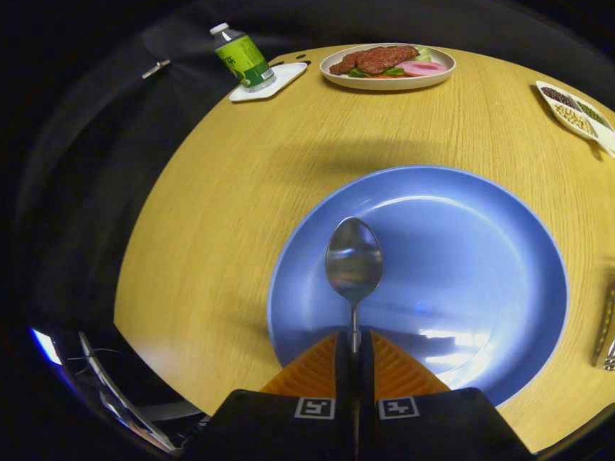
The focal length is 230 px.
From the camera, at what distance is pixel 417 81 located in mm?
202

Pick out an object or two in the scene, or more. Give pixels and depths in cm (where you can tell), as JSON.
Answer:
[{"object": "metal spoon", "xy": [353, 260], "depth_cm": 15.2}, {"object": "green bottle", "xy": [242, 56]}, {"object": "blue plate", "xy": [467, 265], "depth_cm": 13.1}]

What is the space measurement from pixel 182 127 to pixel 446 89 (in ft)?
2.581

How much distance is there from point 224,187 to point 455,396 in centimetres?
29.4

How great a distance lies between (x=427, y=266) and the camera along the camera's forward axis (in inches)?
5.63

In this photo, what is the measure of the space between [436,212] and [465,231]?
1.06 inches

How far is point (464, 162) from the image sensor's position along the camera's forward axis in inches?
6.54

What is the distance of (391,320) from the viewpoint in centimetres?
13.9

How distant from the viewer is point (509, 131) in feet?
0.518

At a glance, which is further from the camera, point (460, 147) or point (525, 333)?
point (460, 147)

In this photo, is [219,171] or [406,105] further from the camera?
[219,171]

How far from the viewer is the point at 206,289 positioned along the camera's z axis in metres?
0.222

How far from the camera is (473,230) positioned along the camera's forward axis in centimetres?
13.6

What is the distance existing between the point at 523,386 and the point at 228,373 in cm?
24.8

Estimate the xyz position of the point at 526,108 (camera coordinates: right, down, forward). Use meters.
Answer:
(0.260, -0.196, 0.157)

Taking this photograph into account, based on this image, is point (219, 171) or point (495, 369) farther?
point (219, 171)

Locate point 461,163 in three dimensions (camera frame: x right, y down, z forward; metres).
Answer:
(0.131, -0.072, 0.167)

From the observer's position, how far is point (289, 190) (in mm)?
225
